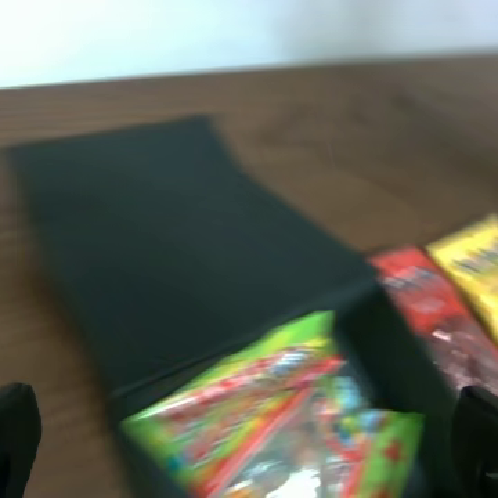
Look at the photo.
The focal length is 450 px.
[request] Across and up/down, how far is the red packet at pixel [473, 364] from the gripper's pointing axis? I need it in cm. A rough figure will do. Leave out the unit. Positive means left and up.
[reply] (-19, -17)
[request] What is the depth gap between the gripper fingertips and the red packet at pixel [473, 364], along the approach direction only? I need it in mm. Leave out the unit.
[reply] 218
